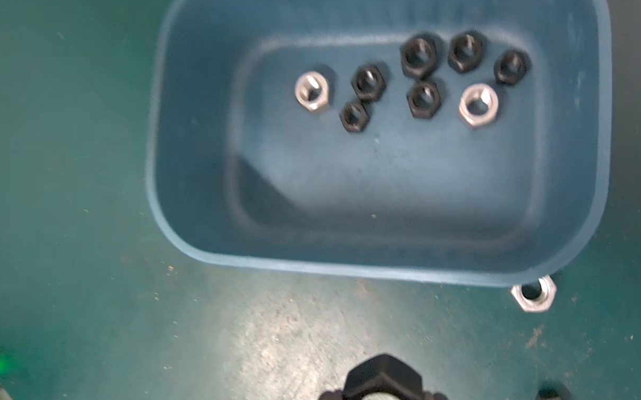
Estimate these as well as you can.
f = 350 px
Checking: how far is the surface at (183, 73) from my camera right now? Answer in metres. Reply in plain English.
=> The range from the camera to the surface at (183, 73) is 0.243 m.
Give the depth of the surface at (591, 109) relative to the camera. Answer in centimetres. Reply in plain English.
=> The camera is separated from the surface at (591, 109) by 16.2 cm.
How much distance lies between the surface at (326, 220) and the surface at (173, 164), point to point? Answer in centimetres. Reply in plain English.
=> From the surface at (326, 220) to the surface at (173, 164) it is 10.3 cm.
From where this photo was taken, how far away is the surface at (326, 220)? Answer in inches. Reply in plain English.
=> In camera coordinates, the surface at (326, 220) has a depth of 10.0 in.
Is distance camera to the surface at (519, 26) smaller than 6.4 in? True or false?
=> false
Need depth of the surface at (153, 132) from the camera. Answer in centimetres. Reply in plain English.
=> In this image, the depth of the surface at (153, 132) is roughly 22.9 cm.
